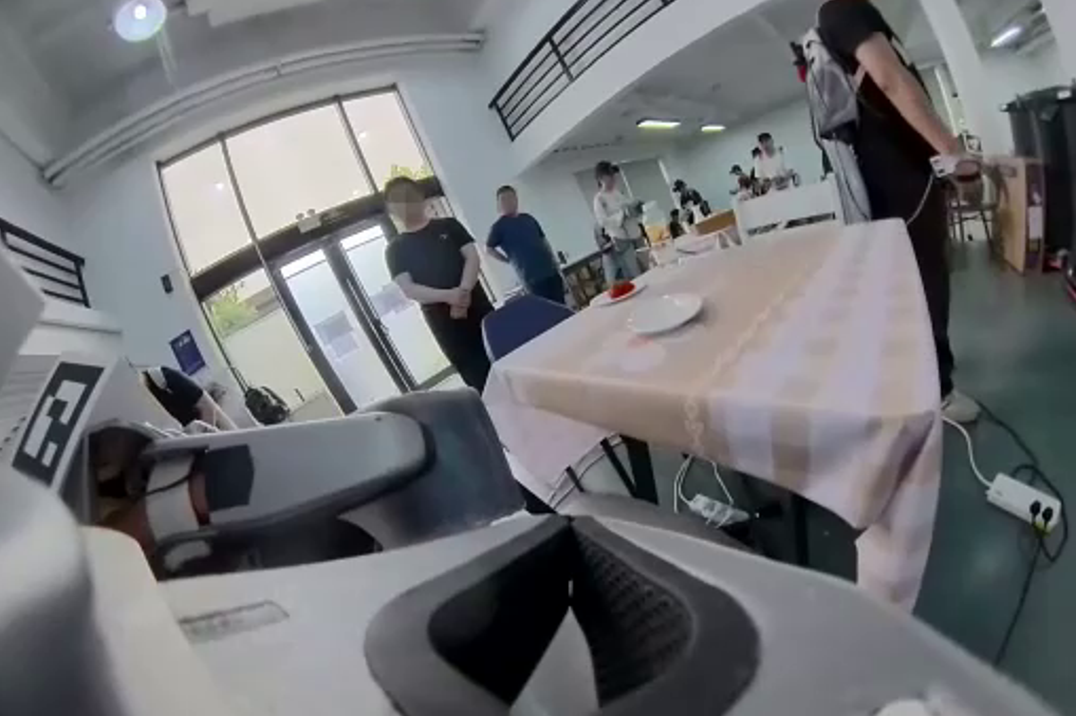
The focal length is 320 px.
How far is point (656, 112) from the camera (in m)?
4.04
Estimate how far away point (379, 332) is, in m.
3.81
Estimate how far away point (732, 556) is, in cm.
7.2
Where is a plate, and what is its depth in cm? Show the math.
Location: (664, 313)
Edges: (630, 325), (702, 301)
Span in the image = √((702 - 630)² + (325 - 301)²) = 76 px
Actual span ≈ 11.9 cm
Depth = focal length × actual span / span in the image = 320 × 11.9 / 76 = 50.1 cm
